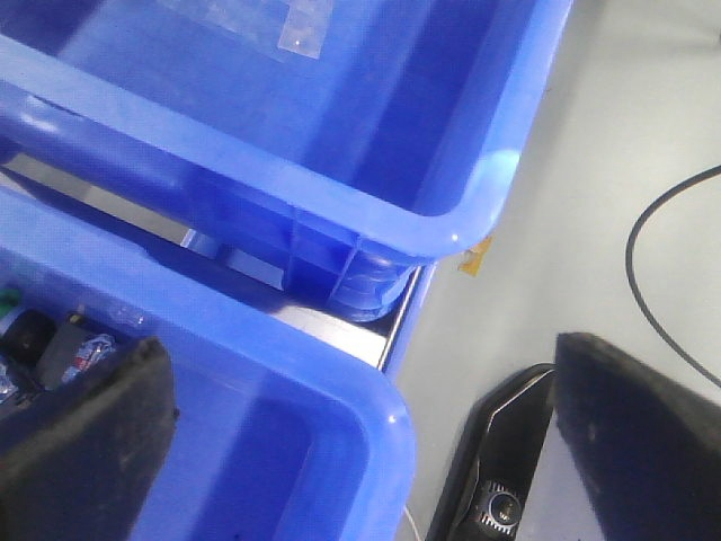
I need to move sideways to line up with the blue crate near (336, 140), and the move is 1.3 centimetres left.
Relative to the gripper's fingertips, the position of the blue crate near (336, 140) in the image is higher.
